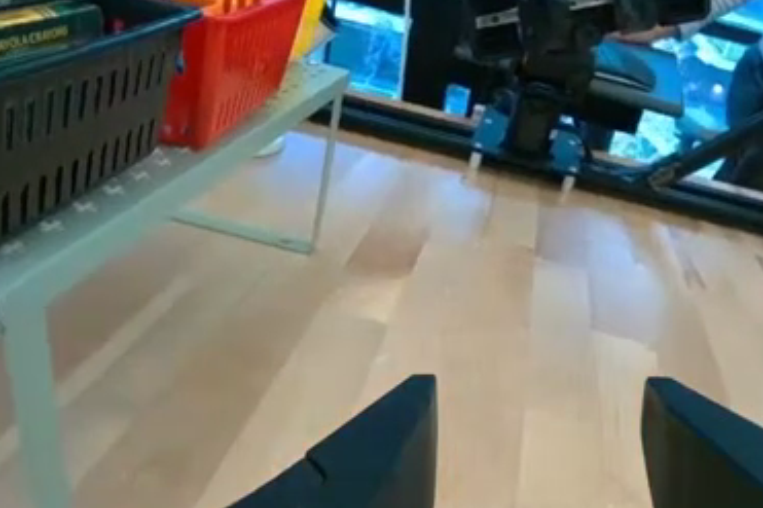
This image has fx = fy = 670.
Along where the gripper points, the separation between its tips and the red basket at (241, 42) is 17.8 centimeters.
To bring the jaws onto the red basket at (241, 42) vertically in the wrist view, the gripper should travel 5.8 centimeters up.
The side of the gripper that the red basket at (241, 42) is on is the left.
